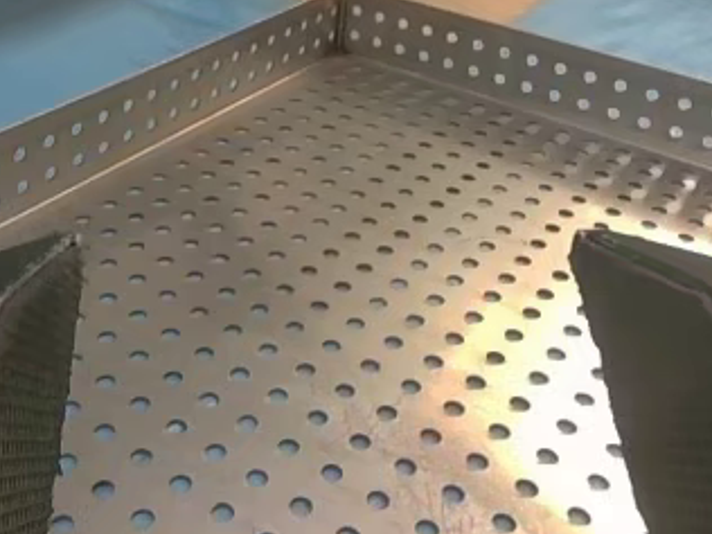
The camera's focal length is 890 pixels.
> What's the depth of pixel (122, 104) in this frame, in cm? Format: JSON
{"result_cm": 35.7}
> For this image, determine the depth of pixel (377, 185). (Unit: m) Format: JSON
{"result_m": 0.376}
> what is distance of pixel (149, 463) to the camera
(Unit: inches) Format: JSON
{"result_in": 9.6}
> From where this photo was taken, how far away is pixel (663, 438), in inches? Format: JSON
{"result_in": 3.6}
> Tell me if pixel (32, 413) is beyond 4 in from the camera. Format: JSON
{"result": false}
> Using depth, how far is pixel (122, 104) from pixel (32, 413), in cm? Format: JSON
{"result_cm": 29.4}
